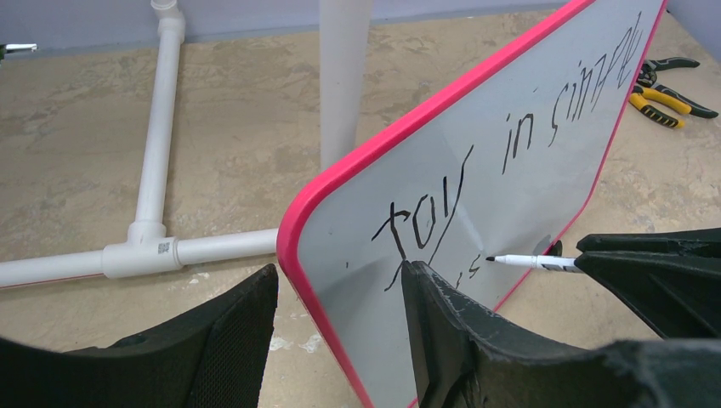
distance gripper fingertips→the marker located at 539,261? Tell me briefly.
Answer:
The gap is 16.3cm.
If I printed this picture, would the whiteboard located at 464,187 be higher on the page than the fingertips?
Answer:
Yes.
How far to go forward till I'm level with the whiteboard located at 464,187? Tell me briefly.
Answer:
Roughly 5.6cm ahead of the tips.
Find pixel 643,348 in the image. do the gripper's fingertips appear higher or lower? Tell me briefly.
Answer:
The gripper's fingertips are higher in the image.
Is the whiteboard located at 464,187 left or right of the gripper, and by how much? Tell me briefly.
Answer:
My estimate is 6.0cm right.
